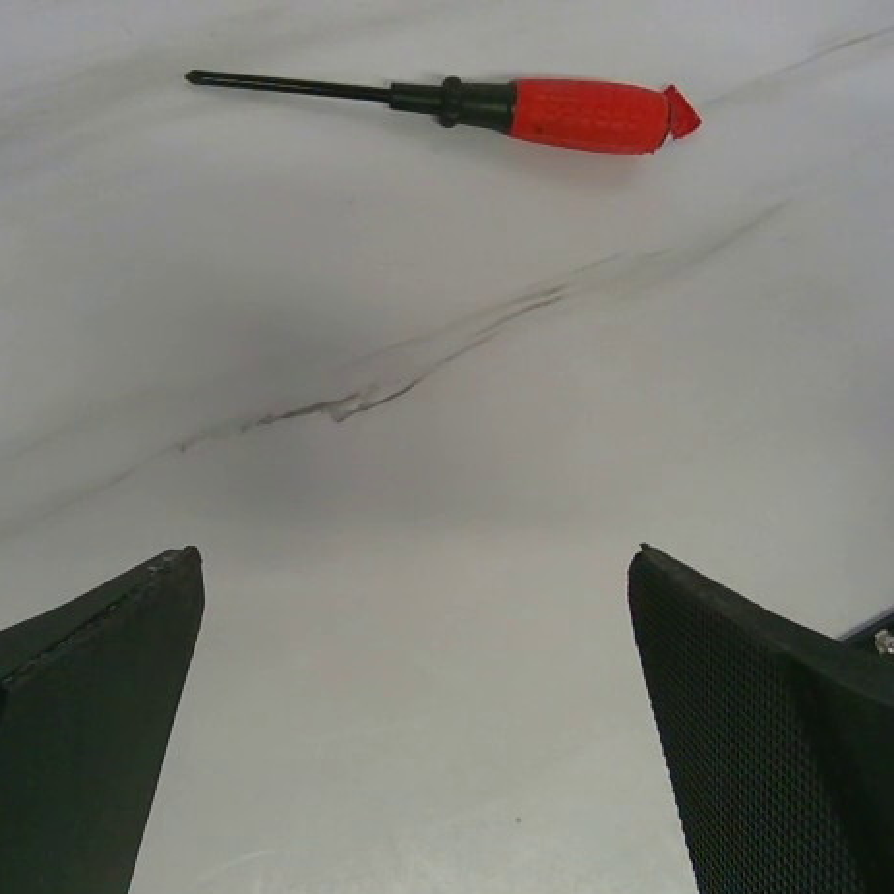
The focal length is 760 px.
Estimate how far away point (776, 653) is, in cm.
9.0
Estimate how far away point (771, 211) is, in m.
0.289
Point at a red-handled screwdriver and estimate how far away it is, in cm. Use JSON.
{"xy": [566, 115], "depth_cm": 25.8}
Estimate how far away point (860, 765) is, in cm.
7.0
